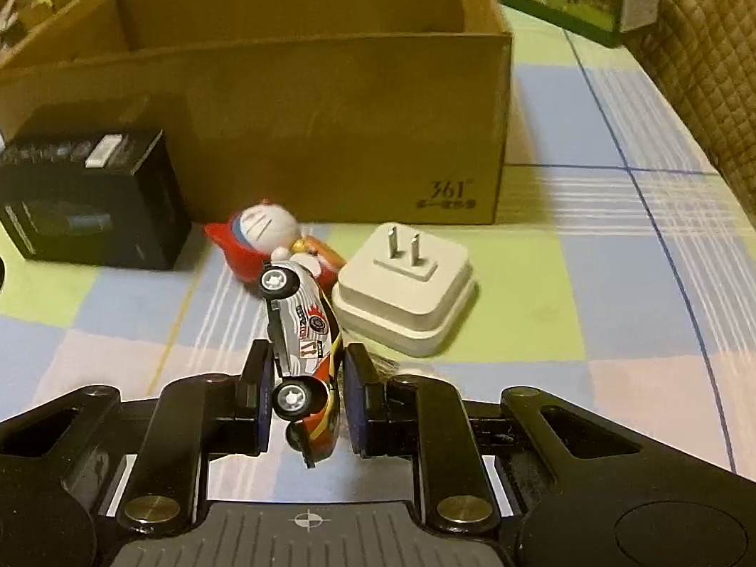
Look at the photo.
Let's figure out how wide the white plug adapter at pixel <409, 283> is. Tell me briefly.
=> My estimate is 6.5 centimetres.
